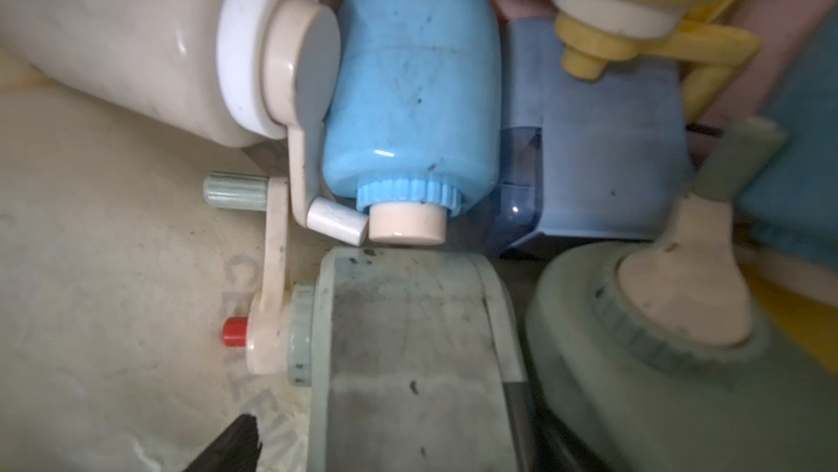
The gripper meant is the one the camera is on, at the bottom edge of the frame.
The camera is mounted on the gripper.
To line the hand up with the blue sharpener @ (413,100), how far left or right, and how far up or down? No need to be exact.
1 cm right / 8 cm up

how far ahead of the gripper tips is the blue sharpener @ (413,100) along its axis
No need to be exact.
3 cm

